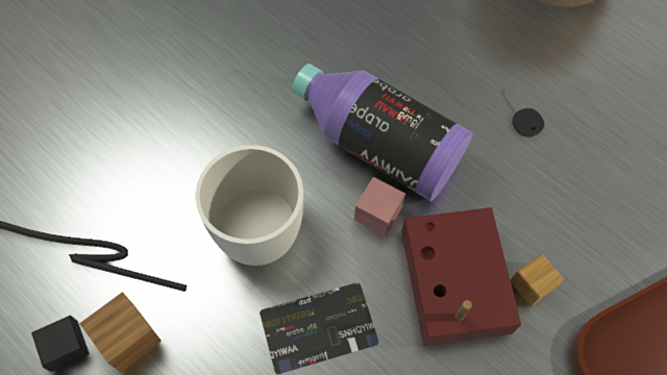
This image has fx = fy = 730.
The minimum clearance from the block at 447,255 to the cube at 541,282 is 0.8 centimeters.
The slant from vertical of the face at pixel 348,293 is 90 deg.
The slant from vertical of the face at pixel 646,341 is 90 deg.
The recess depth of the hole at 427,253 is 0.6 centimeters.
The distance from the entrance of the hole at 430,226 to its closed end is 0.3 centimeters.
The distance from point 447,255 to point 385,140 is 10.6 centimeters.
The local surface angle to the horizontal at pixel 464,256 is 0 deg.
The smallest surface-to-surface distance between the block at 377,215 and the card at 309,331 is 4.8 centimeters.
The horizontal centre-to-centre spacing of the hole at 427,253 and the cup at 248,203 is 14.4 centimeters.
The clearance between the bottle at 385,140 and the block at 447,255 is 1.4 centimeters.
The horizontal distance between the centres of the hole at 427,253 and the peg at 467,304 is 5.6 centimeters.
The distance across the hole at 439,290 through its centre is 1.0 centimeters.
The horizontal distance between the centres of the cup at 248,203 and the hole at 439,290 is 16.2 centimeters.
